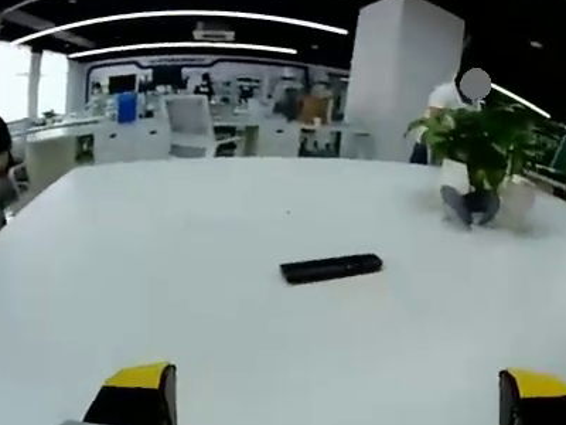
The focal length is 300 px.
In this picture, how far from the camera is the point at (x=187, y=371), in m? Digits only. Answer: 0.237
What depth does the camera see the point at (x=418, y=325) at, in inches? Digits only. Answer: 11.9
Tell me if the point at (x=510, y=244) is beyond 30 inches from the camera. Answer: no
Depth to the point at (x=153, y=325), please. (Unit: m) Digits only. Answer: 0.290
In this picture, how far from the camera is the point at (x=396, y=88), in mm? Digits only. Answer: 2574
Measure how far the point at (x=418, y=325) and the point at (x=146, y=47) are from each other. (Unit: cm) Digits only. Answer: 584.4
